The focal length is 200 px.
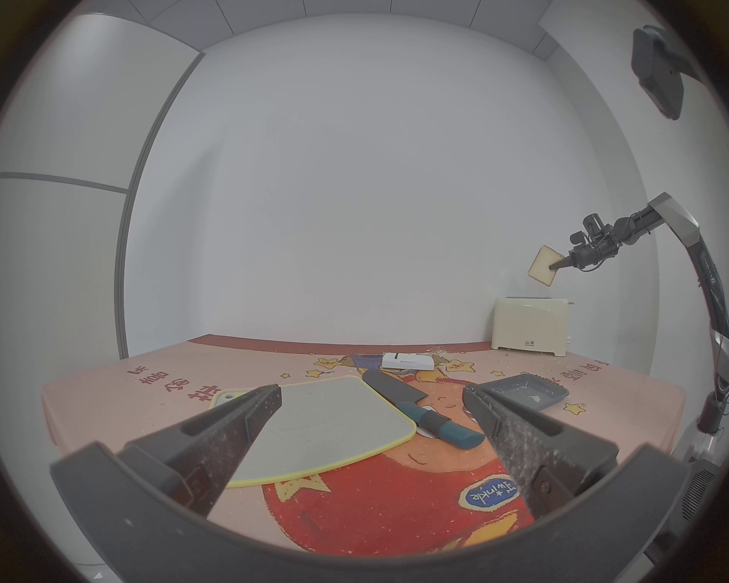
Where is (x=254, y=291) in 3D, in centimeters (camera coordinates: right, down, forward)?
(-36.9, 0.1, 62.2)

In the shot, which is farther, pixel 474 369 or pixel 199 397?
pixel 474 369

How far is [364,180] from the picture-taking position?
630 millimetres

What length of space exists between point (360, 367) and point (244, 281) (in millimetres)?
490

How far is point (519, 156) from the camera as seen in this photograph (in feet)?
2.022

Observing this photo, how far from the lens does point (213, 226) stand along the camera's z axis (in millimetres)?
626

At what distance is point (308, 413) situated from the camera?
9.69 inches

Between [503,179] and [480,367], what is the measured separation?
27.99 inches

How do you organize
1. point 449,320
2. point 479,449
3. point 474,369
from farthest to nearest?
1. point 449,320
2. point 474,369
3. point 479,449

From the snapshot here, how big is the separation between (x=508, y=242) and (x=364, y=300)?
56.8cm

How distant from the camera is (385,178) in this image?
629mm

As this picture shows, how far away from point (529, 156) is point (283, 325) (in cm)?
122.6

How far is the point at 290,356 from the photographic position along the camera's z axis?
0.487m

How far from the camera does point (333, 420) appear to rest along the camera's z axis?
233 millimetres

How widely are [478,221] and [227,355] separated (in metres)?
0.882

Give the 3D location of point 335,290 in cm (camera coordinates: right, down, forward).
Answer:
(-9.3, -0.2, 62.4)

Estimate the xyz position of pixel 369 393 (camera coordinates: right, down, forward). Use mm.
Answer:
(7, 169, 307)

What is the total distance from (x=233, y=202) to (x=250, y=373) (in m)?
0.620

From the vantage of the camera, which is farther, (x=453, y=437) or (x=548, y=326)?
(x=548, y=326)

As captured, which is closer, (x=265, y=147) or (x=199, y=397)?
(x=199, y=397)

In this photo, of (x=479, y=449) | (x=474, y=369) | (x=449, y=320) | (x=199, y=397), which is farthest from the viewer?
(x=449, y=320)

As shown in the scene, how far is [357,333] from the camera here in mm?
622

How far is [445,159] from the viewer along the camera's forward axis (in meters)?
0.626
